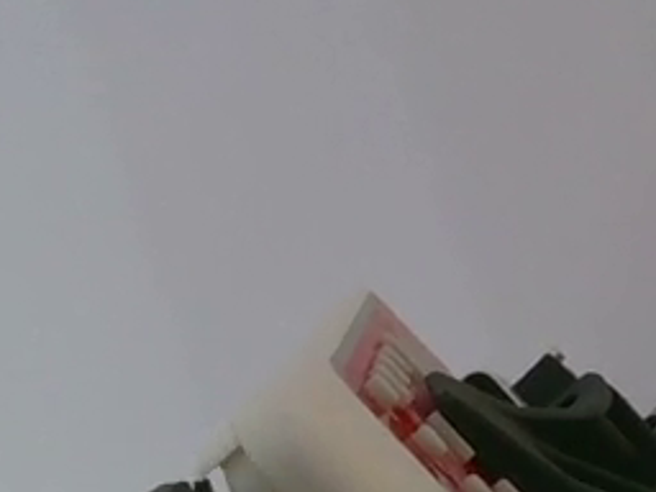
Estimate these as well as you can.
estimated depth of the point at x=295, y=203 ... 26 inches.
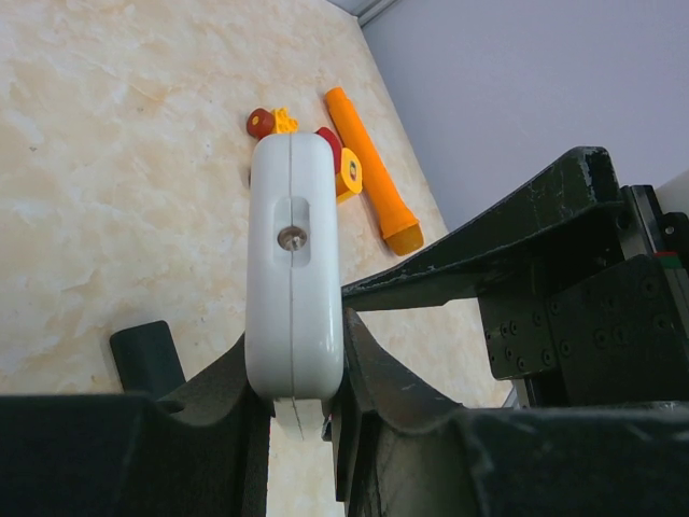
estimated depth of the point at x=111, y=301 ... 11 inches.
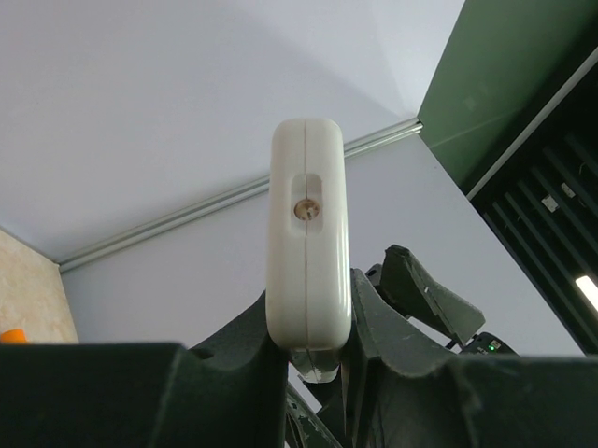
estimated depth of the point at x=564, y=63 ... 104 inches.
